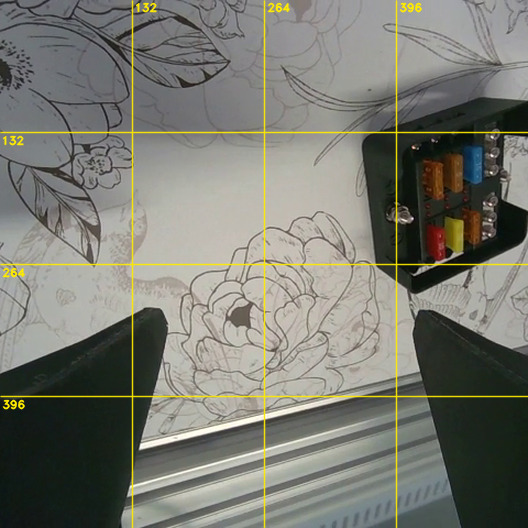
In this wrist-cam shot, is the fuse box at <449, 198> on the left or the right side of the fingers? right
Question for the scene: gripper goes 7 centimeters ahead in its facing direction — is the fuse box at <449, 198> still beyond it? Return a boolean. true
